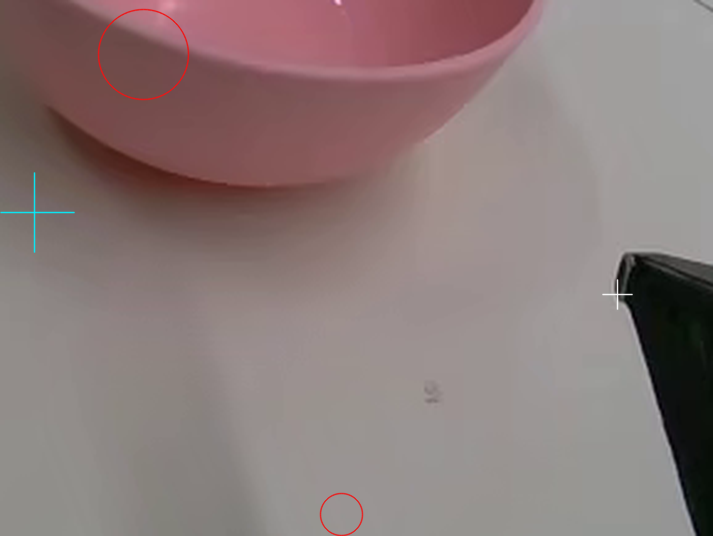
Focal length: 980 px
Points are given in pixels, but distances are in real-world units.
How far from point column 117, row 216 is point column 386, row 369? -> Around 6.9 cm
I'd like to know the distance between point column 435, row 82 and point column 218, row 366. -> Around 7.1 cm
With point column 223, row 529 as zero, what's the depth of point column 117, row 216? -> Around 4.3 cm
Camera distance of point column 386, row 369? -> Around 20.8 cm
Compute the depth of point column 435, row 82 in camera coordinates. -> Around 18.8 cm
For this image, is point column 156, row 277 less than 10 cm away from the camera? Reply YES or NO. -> NO
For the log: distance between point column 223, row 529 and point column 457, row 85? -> Around 9.7 cm
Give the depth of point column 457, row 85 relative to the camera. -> Around 19.8 cm
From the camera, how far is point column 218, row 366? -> Around 19.7 cm
